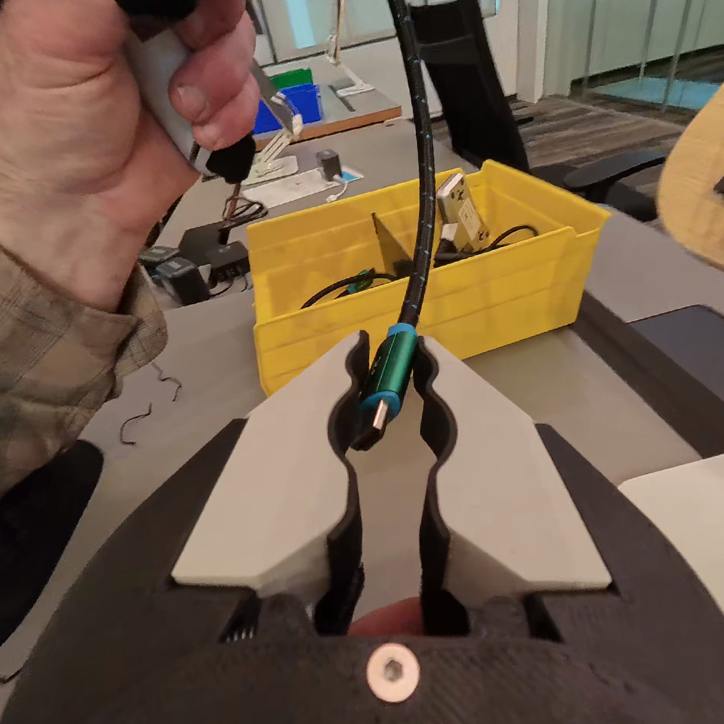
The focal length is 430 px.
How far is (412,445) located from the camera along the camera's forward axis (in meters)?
0.318

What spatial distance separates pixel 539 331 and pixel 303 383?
32.5cm

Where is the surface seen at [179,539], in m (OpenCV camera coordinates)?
(-0.029, 0.029, 0.070)

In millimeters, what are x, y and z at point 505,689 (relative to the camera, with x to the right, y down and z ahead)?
(16, 37, 45)

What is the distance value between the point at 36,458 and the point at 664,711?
0.332 m

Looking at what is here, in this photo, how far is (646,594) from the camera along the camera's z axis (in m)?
0.057

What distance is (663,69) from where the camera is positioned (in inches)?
163.47

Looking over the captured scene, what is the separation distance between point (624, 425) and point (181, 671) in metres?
0.319

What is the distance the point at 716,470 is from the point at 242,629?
300 millimetres

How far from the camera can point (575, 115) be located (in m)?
3.787

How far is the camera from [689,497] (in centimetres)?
23.4

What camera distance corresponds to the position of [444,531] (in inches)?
2.70

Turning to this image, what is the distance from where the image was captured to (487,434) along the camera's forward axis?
89mm

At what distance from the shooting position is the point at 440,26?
1.008 m

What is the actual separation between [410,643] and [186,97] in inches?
8.36

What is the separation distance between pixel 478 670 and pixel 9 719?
0.178ft

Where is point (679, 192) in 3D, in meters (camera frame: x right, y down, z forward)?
(0.138, -0.072, 0.177)

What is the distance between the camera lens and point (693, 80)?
3.571m
